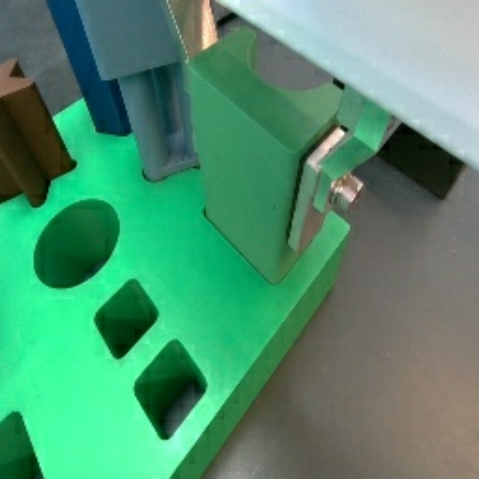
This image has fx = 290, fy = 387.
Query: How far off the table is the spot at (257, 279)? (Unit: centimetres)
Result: 4.9 centimeters
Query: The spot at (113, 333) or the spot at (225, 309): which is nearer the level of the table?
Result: the spot at (113, 333)
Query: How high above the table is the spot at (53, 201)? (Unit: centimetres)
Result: 5.0 centimeters
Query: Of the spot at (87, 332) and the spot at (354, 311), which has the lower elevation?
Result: the spot at (354, 311)
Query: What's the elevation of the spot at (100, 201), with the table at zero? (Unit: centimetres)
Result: 4.9 centimeters
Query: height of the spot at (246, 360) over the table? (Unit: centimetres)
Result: 4.9 centimeters
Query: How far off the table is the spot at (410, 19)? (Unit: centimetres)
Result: 16.0 centimeters
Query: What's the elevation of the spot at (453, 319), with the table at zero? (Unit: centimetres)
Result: 0.0 centimeters
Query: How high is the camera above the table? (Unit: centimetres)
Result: 18.7 centimeters
